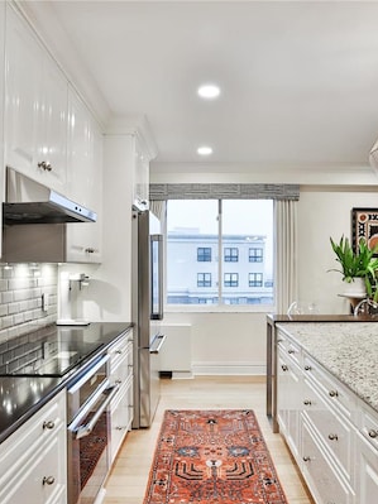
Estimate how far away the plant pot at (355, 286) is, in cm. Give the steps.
Edge pixels: (342, 293), (366, 293)
Actual size ≈ 29.9 cm
Size in the image = 366 − 342 = 24 px
Focal length ≈ 390 px
Distance from the camera = focal length × actual size / size in the image = 390 × 29.9 / 24 = 485.9 cm
